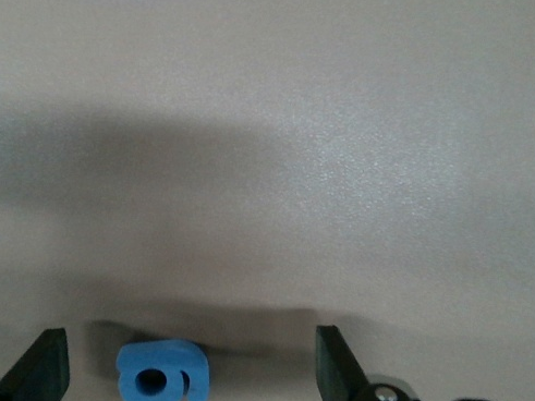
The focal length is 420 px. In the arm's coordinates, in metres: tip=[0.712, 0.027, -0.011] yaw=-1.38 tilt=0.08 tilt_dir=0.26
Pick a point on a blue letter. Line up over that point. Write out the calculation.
Blue letter: at (161, 376)
Where the gripper would land: (192, 333)
Offset right in the image ≈ -0.011 m
Offset up in the image ≈ -0.013 m
Image right, in the arm's axes = (cos(yaw), sin(yaw)) = (cos(-1.38), sin(-1.38)) = (0.190, -0.982)
Image up, in the arm's axes = (-sin(yaw), cos(yaw)) = (0.982, 0.190)
Move = offset right * image right + offset up * image up = -0.011 * (0.190, -0.982) + (-0.013) * (0.982, 0.190) = (-0.015, 0.008) m
Goal = tip + move = (0.712, 0.027) + (-0.015, 0.008) = (0.697, 0.035) m
Distance to move = sqrt((-0.015)^2 + 0.008^2) = 0.017 m
Lined up before the move (within 0.02 m)? 0.017 < 0.02, so yes
